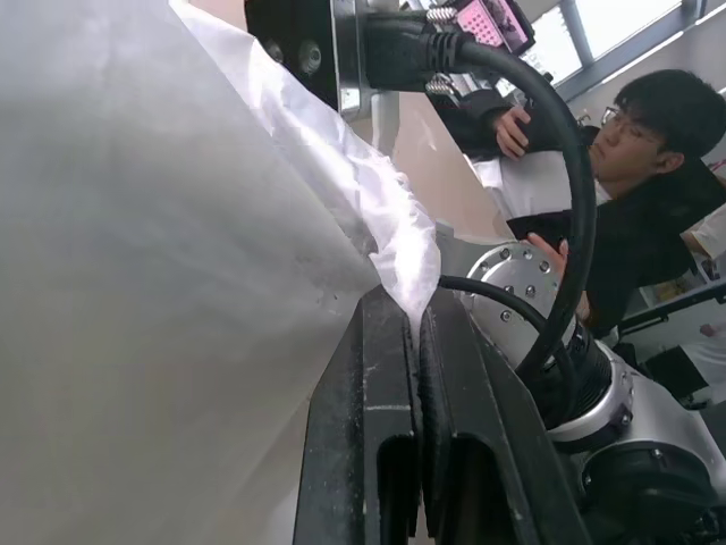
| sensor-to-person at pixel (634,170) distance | 36.7 inches |
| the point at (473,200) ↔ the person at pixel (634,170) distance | 20.8 inches |
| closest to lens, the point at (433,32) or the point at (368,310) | the point at (368,310) |
